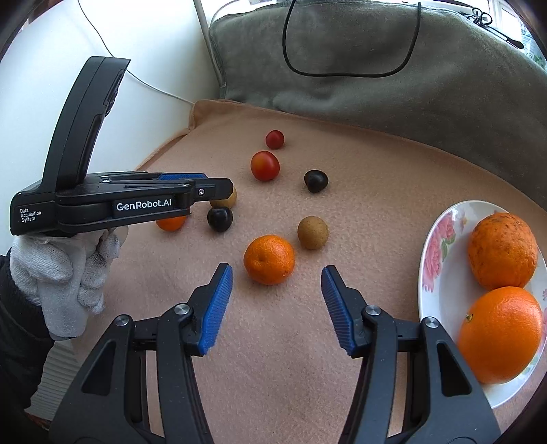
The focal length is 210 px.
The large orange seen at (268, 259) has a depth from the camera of 14.0 centimeters.
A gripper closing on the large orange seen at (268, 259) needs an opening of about 3.6 centimeters.
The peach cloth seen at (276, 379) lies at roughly 10.7 centimeters from the camera.
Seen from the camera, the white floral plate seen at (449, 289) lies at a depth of 11.0 centimeters.
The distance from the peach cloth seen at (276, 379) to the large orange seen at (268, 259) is 8.5 centimeters.
